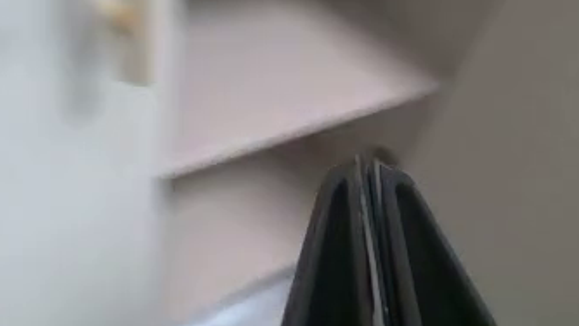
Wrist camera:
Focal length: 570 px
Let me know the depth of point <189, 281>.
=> The depth is 737 millimetres.
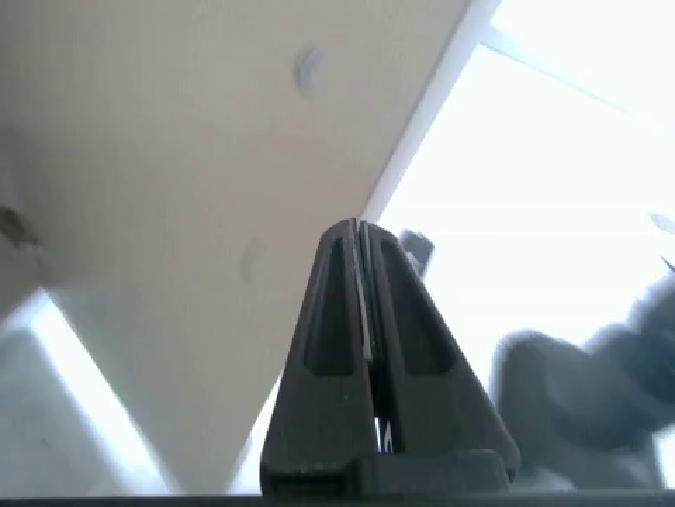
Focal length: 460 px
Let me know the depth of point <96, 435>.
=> The depth is 670 millimetres.
